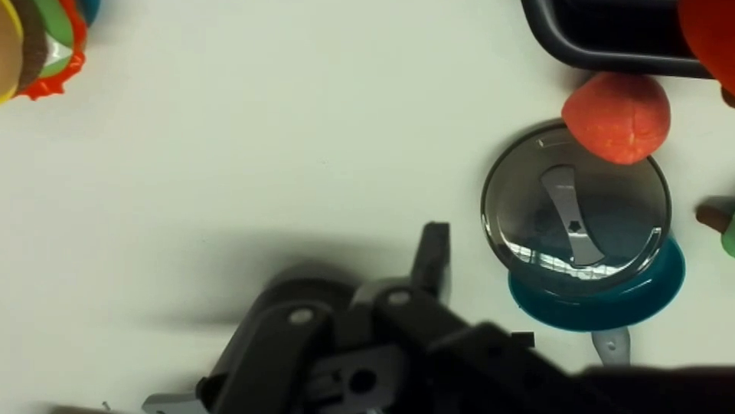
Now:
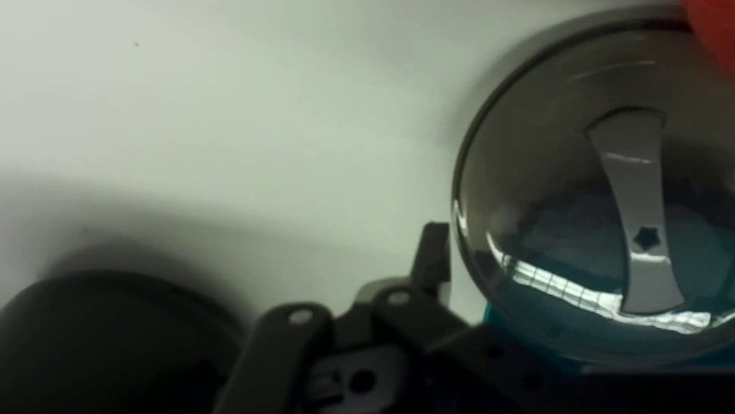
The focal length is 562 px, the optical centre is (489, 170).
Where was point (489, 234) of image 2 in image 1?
[502, 234]
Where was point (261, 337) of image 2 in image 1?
on the gripper
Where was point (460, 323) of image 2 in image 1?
on the gripper
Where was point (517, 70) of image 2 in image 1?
[506, 151]
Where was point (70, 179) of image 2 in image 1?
[289, 230]
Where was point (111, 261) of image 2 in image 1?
[306, 272]
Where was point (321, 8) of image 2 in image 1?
[411, 137]
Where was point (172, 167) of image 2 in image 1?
[341, 218]
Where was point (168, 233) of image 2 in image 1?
[337, 253]
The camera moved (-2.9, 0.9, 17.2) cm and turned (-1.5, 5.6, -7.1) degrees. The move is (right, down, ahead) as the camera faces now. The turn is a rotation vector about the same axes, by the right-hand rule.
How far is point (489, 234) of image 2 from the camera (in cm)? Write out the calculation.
Match in image 1: (502, 234)
Lens distortion: small
Corrected for the turn = (502, 234) rotated by (1.5, -5.6, 7.1) degrees = (440, 217)
Parallax in x = 440 − 489 = -49 px
Pixels from centre = 440 − 489 = -49 px
Depth = (focal length × move right − pixels from centre × move ahead) ÷ parallax = (562 × (-2.9) − (-49) × 17.2) ÷ (-49) = (-1629.8 − (-842.8)) ÷ (-49) = -787 ÷ (-49) = 16.1 cm
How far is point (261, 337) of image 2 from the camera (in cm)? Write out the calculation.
Match in image 1: it moves with the camera, so can't triangulate
Depth by eye ≈ 10.2 cm
